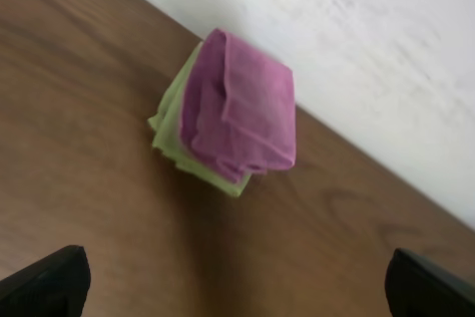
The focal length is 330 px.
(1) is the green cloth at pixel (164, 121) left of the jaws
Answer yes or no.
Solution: Yes
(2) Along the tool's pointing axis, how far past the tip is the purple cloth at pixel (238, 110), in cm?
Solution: Approximately 23.7 cm
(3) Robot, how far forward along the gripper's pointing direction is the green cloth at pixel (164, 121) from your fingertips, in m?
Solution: Approximately 0.258 m
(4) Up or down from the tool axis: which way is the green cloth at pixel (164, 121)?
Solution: Down
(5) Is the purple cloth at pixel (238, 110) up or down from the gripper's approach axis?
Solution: Down
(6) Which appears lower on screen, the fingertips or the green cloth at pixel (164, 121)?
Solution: The fingertips
